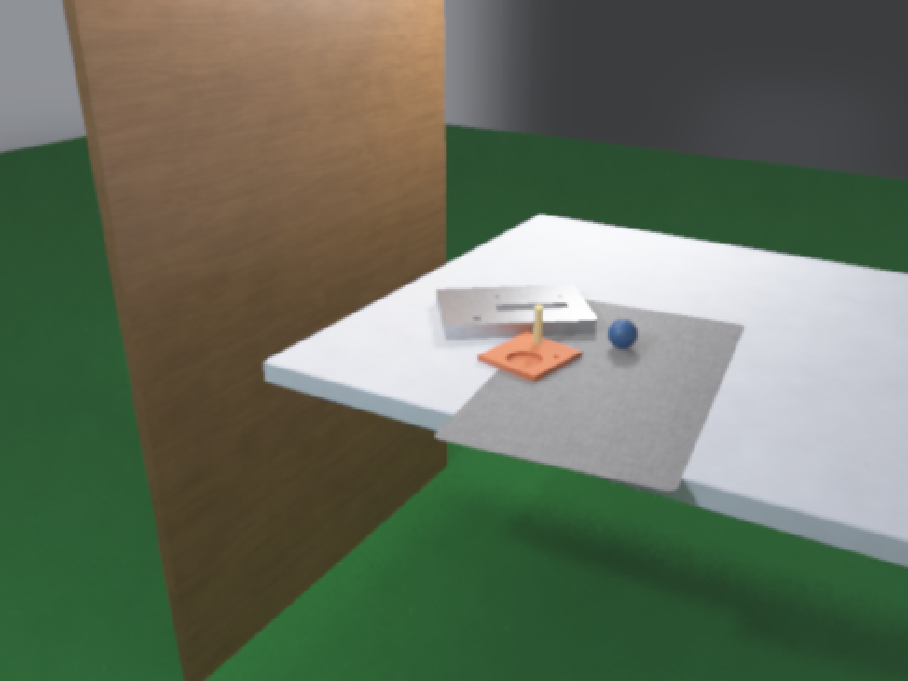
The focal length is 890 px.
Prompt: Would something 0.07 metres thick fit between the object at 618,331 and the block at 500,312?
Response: No

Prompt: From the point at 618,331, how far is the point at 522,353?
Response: 0.13 metres

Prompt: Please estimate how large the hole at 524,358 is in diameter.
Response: 0.05 metres

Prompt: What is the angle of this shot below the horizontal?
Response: 24°

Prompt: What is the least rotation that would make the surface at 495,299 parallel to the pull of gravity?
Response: 87°

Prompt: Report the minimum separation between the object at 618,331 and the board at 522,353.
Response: 0.04 metres

